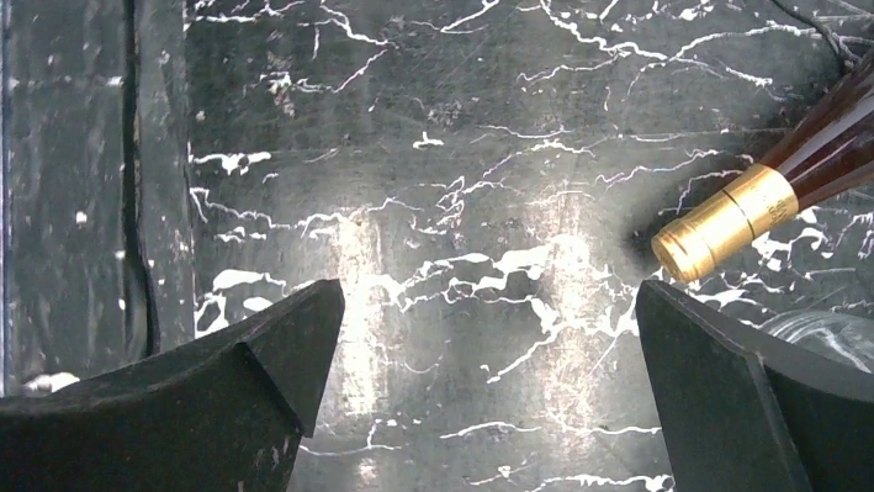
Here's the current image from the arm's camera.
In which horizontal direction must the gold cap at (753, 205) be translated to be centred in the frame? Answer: left
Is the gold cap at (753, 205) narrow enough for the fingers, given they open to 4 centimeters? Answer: yes
